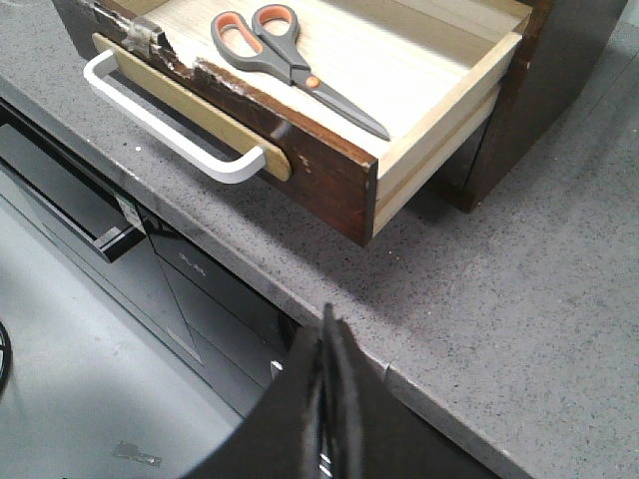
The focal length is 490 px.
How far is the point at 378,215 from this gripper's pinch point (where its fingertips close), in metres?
0.19

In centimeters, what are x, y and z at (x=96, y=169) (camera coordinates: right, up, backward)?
(-25.5, 6.8, -57.4)

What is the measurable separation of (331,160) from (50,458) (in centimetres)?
126.8

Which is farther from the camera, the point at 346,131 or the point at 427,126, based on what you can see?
the point at 346,131

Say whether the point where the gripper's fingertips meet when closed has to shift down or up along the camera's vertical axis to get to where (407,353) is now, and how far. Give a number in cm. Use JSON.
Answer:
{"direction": "down", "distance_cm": 6.5}

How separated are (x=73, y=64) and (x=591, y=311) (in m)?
0.61

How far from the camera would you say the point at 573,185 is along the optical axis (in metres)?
0.49

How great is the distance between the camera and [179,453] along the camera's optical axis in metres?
1.19

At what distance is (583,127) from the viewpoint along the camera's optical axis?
0.54 meters

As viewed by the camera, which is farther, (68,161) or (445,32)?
(68,161)

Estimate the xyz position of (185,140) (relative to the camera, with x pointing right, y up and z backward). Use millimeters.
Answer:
(-84, 56, -314)

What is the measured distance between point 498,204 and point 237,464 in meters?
0.45

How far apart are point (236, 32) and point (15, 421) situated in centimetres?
124.4

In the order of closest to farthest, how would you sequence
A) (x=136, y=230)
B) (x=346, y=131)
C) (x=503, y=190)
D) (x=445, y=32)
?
(x=346, y=131) → (x=445, y=32) → (x=503, y=190) → (x=136, y=230)

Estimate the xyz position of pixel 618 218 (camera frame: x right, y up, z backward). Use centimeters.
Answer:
(28.4, 0.9, -46.6)

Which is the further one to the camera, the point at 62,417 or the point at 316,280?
the point at 62,417

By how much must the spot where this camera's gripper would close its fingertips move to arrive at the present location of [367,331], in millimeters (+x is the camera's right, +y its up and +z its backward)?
(38, -50, -273)

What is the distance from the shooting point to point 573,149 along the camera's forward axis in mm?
522

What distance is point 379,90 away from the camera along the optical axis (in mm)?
386

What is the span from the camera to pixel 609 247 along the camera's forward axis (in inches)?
17.49

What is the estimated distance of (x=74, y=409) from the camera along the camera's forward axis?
49.49 inches

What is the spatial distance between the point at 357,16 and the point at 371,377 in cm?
41.5

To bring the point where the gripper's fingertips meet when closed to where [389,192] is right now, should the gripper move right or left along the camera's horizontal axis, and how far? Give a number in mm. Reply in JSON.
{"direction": "right", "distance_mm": 41}

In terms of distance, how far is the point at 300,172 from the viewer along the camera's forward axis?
0.992ft

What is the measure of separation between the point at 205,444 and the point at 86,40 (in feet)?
3.48

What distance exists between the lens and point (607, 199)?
1.577 ft

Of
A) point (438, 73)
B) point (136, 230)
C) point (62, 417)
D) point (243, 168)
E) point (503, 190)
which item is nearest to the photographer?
point (243, 168)
